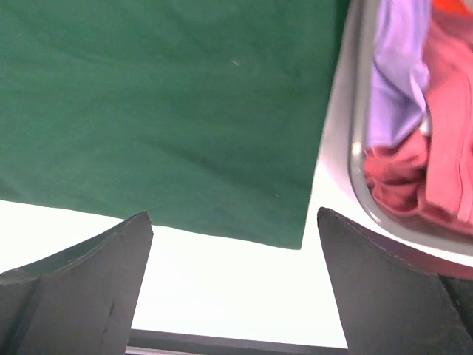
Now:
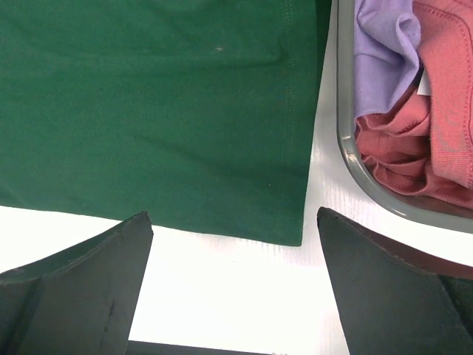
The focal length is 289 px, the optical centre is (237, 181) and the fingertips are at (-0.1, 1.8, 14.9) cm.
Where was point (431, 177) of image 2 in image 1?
[422, 200]
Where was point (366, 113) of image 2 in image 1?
[373, 143]
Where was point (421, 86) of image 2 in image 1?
[424, 128]
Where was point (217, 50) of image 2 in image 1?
[234, 64]
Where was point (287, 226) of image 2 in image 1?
[289, 232]
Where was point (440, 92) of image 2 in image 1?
[439, 133]
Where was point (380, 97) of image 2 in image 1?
[387, 130]
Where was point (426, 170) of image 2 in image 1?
[418, 193]
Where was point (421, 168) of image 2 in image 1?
[413, 189]
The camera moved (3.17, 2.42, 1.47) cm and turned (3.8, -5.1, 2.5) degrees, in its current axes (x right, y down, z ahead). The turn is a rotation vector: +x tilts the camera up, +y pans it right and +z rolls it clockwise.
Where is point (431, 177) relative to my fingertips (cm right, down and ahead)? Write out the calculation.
Same point in image 1: (422, 200)
Lens distortion: small
Without the rotation = (422, 200) rotated by (-3.8, 5.1, -2.5) degrees = (463, 212)
Parallax in y = 212 - 177 = 35 px
Pixels from centre = 212 - 181 = 31 px
Depth = (focal length · move down - pixels from centre · move ahead) / parallax = (289 · 2.42 - 31 · 1.47) / 35 = (699.38 - 45.57) / 35 = 653.81 / 35 = 18.7 cm
Right of the camera ≈ 12.7 cm
Down from the camera ≈ -0.2 cm
From the fingertips = (right, down, depth) - fingertips = (12.7, -0.2, 18.7) - (-0.1, 1.8, 14.9) = (12.8, -2.0, 3.8) cm
Between the fingers? no
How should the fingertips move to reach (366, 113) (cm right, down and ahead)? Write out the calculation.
Same point in image 1: (373, 143)
Lens distortion: small
Without the rotation = (373, 143) rotated by (-3.8, 5.1, -2.5) degrees = (403, 154)
Parallax in y = 154 - 113 = 41 px
Pixels from centre = 154 - 181 = -27 px
Depth = (focal length · move down - pixels from centre · move ahead) / parallax = (289 · 2.42 - (-27) · 1.47) / 41 = (699.38 - (-39.69)) / 41 = 739.07 / 41 = 18.0 cm
Right of the camera = (x - centre x) · depth / focal length = (366 - 237) · 18.0 / 289 = 8.0 cm
Down from the camera = (y - centre y) · depth / focal length = (113 - 181) · 18.0 / 289 = -4.2 cm
From the fingertips = (right, down, depth) - fingertips = (8.0, -4.2, 18.0) - (-0.1, 1.8, 14.9) = (8.1, -6.0, 3.1) cm
Between the fingers? no
